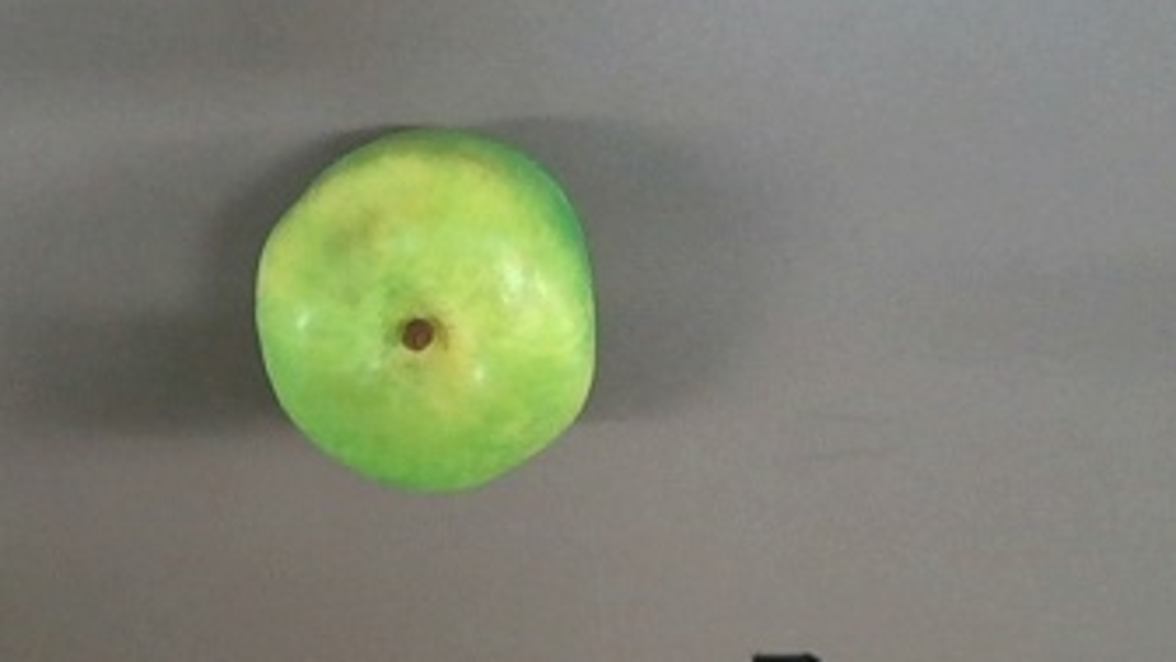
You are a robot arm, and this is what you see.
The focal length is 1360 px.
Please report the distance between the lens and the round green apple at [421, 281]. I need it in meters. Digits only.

0.287

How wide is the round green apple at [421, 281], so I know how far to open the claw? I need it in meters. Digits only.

0.073

